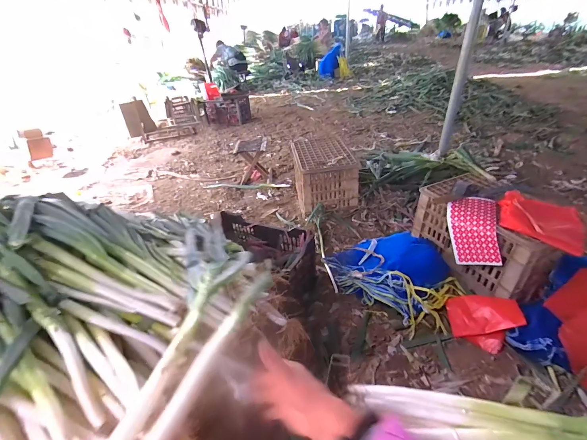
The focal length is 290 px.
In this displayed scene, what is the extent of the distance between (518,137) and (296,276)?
2.048m

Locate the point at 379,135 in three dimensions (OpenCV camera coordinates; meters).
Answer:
(0.816, -0.809, 2.758)

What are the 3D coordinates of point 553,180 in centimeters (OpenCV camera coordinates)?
(179.7, -27.6, 200.1)

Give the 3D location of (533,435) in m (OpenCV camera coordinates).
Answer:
(0.409, 0.366, 0.492)

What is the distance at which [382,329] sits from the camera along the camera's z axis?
107.2 cm

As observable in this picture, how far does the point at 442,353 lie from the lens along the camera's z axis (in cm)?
97.5

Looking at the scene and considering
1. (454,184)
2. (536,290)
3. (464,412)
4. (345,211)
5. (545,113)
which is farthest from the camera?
(545,113)

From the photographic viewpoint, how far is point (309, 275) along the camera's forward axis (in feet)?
3.952

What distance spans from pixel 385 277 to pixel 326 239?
458 millimetres

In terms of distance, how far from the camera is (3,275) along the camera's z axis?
628 mm

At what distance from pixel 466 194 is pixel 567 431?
3.060 ft

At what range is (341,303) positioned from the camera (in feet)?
3.855

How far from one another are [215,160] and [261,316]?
1990 mm

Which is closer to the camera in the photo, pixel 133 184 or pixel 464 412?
pixel 464 412

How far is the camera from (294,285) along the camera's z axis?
1159 mm

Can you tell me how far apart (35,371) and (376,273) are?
3.364 ft

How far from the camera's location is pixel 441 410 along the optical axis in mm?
571

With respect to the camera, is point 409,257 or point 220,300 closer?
point 220,300

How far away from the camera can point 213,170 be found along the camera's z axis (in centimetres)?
236.5

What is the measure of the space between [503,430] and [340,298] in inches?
27.80

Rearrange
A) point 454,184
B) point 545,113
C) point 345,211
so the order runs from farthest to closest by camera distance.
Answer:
point 545,113
point 345,211
point 454,184

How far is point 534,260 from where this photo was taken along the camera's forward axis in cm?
94.3

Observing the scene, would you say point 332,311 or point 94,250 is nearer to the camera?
point 94,250
